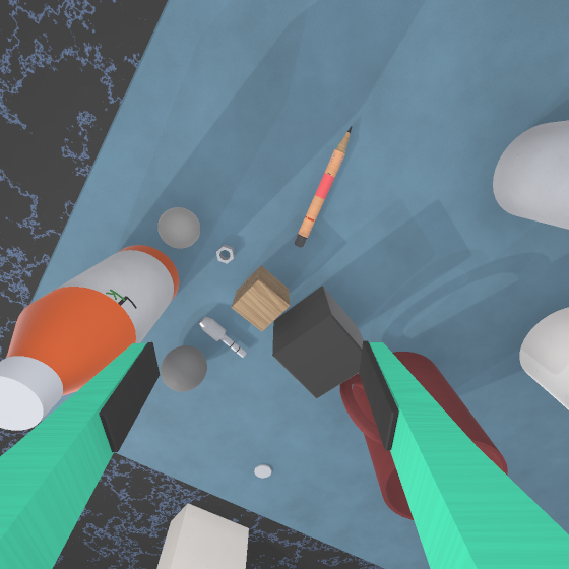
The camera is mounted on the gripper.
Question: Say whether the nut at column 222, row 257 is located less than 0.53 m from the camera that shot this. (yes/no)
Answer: Yes

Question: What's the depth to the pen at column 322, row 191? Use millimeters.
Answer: 227 mm

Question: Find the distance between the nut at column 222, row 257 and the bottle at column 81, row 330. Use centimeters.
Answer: 11.9 cm

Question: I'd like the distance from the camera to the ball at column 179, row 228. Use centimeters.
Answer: 21.5 cm

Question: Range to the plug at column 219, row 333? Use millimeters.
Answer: 270 mm

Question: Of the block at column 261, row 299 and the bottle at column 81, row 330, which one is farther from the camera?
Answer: The block

